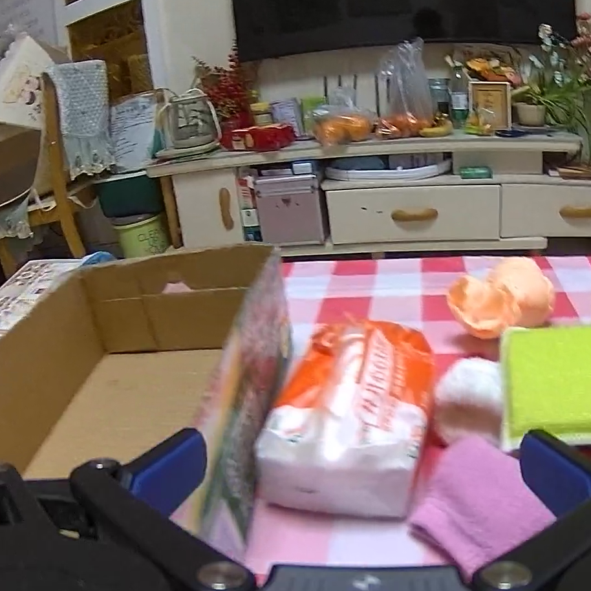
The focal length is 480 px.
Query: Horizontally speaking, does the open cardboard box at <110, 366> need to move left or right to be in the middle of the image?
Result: right
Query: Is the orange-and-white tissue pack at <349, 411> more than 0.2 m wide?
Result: no
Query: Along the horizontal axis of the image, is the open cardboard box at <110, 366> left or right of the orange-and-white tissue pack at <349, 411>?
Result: left
